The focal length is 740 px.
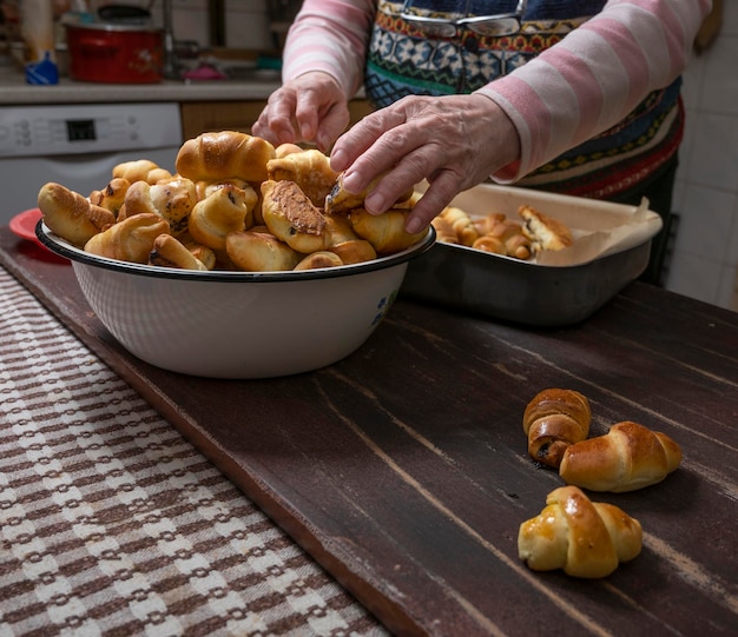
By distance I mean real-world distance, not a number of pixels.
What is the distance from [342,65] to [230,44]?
1704 mm

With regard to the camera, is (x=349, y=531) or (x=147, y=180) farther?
(x=147, y=180)

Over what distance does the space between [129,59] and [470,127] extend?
164 cm

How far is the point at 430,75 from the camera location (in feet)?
3.82

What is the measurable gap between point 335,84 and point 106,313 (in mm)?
504

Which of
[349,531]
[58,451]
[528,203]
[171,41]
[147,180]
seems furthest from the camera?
[171,41]

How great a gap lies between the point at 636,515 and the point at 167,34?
228 centimetres

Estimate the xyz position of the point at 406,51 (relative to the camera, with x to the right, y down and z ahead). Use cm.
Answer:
(6, -42, 117)

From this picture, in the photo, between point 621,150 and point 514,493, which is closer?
point 514,493

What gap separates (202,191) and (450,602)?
437 millimetres

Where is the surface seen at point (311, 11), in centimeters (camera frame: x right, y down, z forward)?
(-9, -51, 123)

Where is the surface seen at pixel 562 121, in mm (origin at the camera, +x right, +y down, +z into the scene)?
(218, -221, 837)

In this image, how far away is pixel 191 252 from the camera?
2.14 feet

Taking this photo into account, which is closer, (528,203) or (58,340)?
(58,340)

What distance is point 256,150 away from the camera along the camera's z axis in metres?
0.70

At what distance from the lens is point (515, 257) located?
909 mm

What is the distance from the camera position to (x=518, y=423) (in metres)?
0.65

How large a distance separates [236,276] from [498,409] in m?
0.26

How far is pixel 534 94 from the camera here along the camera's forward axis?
31.9 inches

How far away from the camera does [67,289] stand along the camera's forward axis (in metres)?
0.91

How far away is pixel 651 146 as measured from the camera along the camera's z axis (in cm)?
123

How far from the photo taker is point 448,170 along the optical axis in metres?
0.74

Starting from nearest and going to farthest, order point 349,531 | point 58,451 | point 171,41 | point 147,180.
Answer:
point 349,531 < point 58,451 < point 147,180 < point 171,41
